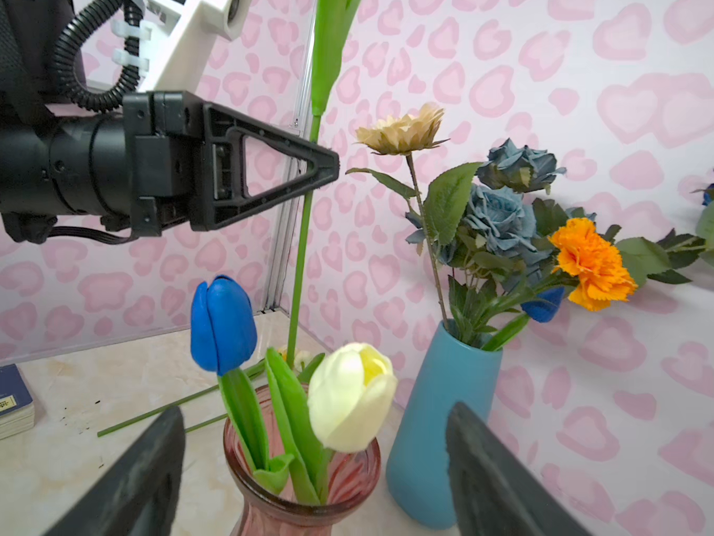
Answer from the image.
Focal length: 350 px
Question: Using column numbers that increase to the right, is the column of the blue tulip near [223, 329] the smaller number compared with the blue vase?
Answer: Yes

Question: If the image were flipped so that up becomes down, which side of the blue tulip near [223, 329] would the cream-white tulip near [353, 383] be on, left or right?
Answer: Right

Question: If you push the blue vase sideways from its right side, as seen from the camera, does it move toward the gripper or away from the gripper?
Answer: Toward the gripper

